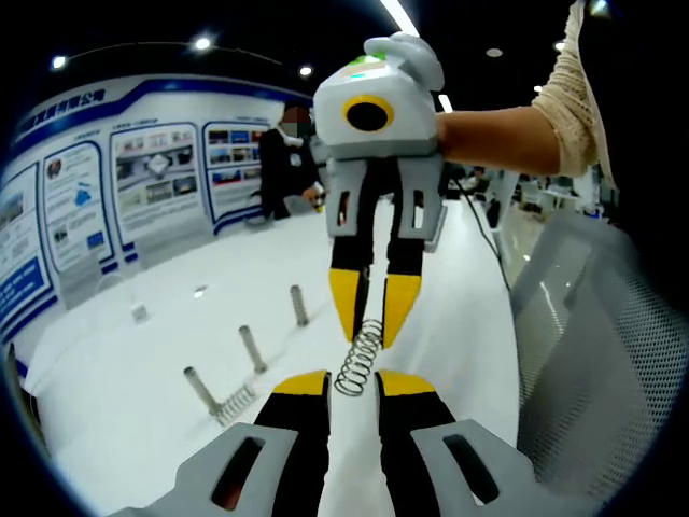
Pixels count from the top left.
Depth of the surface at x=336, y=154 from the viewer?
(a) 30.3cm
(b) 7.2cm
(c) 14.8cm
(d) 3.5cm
(c)

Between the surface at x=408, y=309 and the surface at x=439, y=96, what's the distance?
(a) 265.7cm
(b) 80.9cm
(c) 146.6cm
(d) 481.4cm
(d)

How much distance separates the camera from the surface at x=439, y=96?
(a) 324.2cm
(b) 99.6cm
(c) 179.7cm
(a)

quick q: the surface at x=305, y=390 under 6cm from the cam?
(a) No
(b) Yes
(a)

